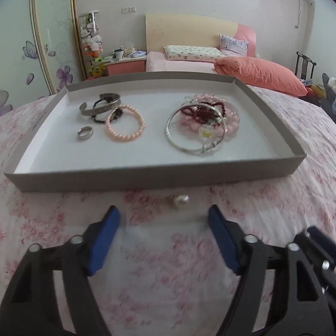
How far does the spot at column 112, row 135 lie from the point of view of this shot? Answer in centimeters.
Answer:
~17.3 cm
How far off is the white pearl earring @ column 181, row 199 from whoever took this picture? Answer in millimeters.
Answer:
~121 mm
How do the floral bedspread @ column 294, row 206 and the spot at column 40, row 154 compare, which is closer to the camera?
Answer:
The floral bedspread @ column 294, row 206
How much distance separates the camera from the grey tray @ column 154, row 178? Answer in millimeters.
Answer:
~120 mm
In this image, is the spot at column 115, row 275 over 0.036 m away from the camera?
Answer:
Yes
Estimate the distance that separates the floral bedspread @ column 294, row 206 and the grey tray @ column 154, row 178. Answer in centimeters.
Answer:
~14.6 cm
